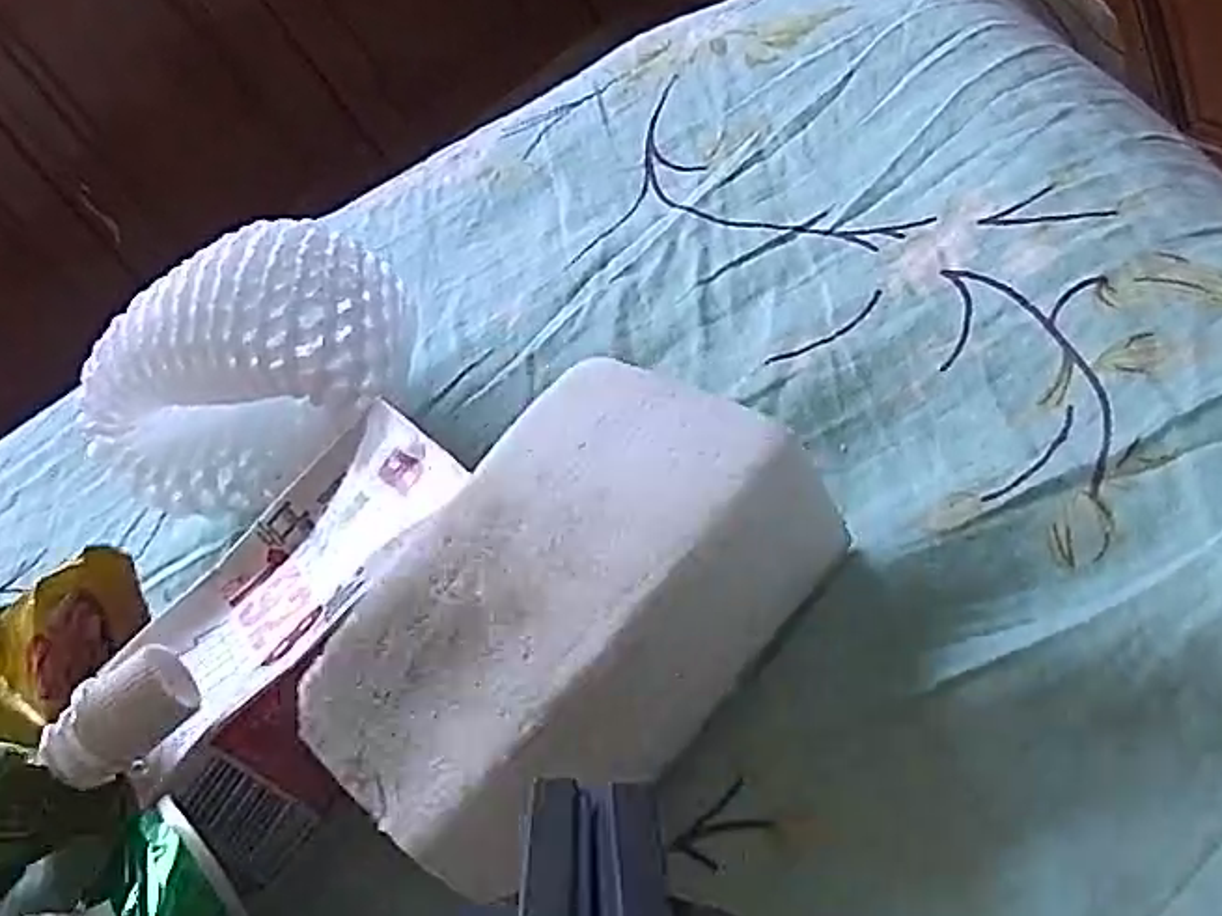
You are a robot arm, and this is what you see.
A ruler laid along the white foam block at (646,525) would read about 7.7 cm.
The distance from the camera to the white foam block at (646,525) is 15.7 cm.
